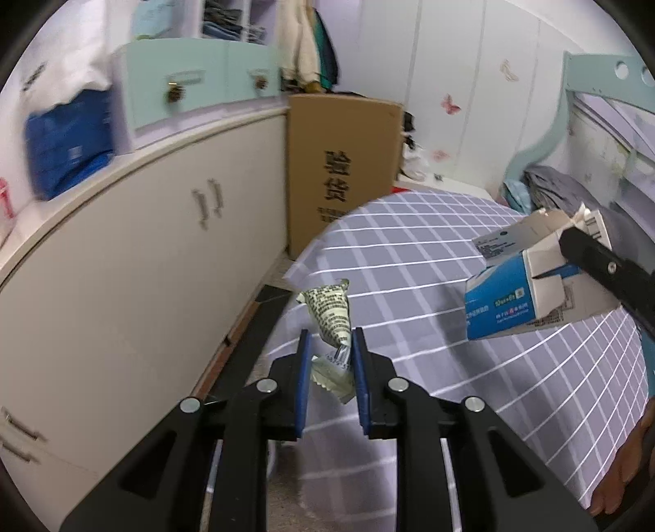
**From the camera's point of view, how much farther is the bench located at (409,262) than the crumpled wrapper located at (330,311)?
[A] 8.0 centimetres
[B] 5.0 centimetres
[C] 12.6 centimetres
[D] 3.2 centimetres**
[C] 12.6 centimetres

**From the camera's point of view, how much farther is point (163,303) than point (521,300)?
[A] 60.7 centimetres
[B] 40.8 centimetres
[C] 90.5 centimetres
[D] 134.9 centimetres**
[B] 40.8 centimetres

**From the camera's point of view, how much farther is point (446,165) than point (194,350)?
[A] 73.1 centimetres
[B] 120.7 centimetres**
[A] 73.1 centimetres

